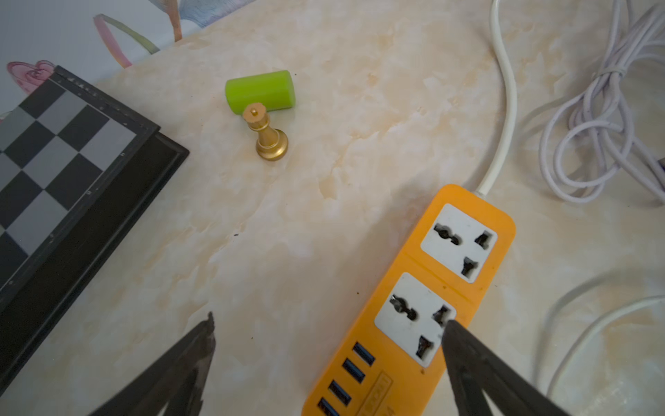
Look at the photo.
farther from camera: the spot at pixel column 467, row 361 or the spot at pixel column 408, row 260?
Looks like the spot at pixel column 408, row 260.
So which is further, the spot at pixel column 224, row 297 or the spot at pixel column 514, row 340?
the spot at pixel column 224, row 297
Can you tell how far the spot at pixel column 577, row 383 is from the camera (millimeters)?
Somewhere near 135 millimetres.
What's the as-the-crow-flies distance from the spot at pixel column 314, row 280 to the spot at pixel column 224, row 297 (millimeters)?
That's roughly 70 millimetres.
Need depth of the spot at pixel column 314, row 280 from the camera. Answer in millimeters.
It's roughly 172 millimetres from the lens.
